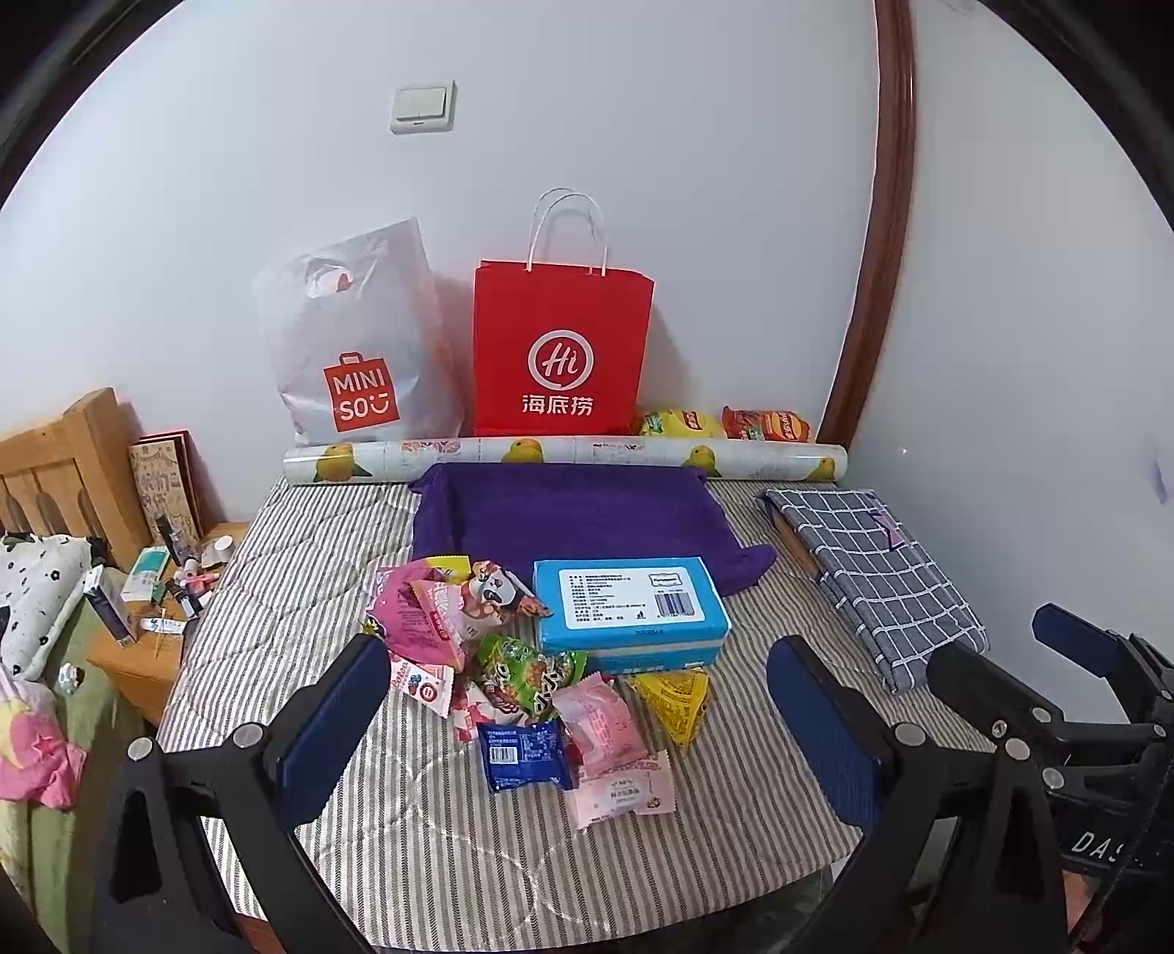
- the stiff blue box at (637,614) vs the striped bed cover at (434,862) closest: striped bed cover
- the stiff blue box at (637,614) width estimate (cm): 9.8
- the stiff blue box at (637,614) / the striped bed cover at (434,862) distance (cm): 24.4
